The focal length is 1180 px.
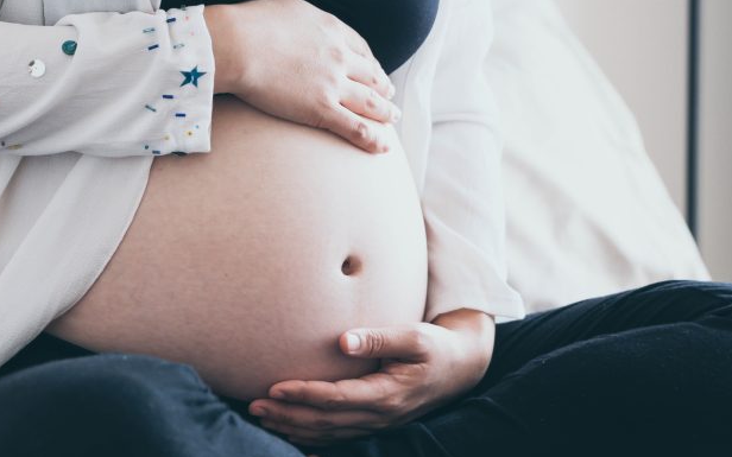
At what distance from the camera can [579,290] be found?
58.3 inches

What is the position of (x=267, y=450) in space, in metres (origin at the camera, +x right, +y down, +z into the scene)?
(-0.06, 0.14, 0.72)

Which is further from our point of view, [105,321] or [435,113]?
[435,113]

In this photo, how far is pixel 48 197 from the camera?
89cm

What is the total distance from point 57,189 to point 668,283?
0.50 metres

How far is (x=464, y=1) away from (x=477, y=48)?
5 cm

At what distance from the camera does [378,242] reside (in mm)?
948

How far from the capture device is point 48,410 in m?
0.67

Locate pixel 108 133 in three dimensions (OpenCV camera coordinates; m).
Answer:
(-0.18, -0.07, 0.85)

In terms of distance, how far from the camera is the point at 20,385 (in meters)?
0.69

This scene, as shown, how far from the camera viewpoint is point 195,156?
0.89 m

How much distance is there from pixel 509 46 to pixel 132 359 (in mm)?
1112

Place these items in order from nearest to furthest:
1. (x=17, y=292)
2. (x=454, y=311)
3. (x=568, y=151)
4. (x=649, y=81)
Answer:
(x=17, y=292) → (x=454, y=311) → (x=568, y=151) → (x=649, y=81)

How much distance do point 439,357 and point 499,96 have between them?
0.80 metres

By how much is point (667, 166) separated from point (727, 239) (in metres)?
0.24

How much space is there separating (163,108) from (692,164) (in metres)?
1.68

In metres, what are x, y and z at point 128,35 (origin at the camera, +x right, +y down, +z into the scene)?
(-0.17, -0.14, 0.86)

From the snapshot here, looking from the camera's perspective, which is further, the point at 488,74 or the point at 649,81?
the point at 649,81

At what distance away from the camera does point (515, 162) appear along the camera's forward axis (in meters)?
1.58

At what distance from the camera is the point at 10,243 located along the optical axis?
34.8 inches

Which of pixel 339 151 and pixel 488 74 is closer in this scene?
pixel 339 151

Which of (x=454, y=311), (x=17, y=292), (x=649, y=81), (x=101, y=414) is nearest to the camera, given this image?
(x=101, y=414)

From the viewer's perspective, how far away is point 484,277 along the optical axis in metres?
1.02
